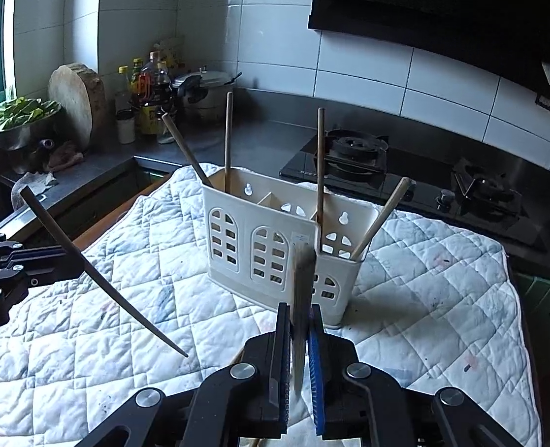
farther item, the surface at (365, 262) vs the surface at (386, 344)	The surface at (365, 262)
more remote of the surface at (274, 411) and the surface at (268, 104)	The surface at (268, 104)
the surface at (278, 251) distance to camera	0.322 m
